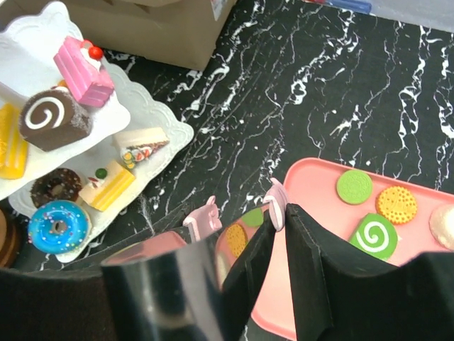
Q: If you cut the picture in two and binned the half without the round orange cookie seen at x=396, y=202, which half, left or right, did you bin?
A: Left
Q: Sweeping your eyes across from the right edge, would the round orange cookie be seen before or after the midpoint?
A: Before
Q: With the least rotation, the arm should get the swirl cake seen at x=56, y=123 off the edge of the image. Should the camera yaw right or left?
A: Right
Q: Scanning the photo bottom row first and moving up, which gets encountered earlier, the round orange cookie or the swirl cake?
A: The round orange cookie
